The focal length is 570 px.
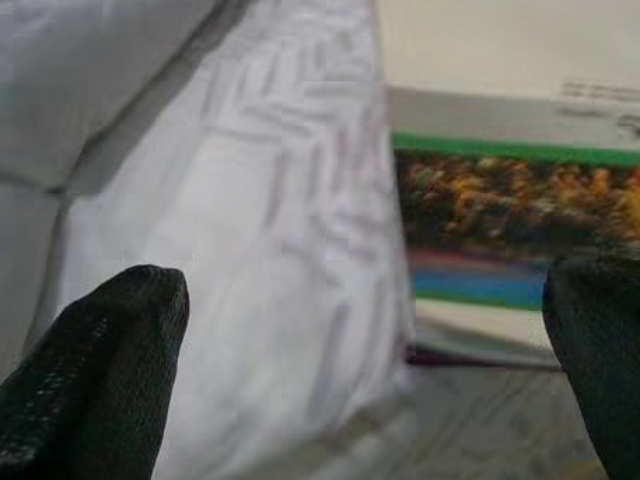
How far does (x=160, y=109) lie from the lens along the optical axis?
10.20 inches

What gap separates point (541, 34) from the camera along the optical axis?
12.58 inches

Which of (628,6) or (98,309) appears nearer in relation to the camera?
(98,309)

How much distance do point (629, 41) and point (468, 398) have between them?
0.236 meters

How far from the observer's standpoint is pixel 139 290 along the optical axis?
0.281 ft

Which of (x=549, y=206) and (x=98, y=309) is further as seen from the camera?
(x=549, y=206)

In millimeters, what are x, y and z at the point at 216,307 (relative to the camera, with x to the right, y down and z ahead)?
(-36, 23, 197)

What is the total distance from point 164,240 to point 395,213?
0.295 ft

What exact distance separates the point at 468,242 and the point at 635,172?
3.72 inches

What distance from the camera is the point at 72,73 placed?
206mm

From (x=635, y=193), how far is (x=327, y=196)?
13.3 cm

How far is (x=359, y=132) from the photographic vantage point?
0.257 metres

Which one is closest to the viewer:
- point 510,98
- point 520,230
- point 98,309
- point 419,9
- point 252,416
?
point 98,309

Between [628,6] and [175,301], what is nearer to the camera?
[175,301]

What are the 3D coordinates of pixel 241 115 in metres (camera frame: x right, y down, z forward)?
(-0.036, -0.058, 0.262)

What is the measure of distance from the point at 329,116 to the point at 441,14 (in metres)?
0.123

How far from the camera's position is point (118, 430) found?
0.225ft

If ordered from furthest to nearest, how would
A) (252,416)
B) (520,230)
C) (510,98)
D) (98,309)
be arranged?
(510,98), (520,230), (252,416), (98,309)

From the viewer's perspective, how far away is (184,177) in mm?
233

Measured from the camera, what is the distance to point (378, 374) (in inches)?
7.67

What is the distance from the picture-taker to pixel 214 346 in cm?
18.9

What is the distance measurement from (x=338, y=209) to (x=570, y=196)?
0.099 m

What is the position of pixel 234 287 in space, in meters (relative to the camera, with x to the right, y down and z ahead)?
(-0.030, 0.017, 0.202)
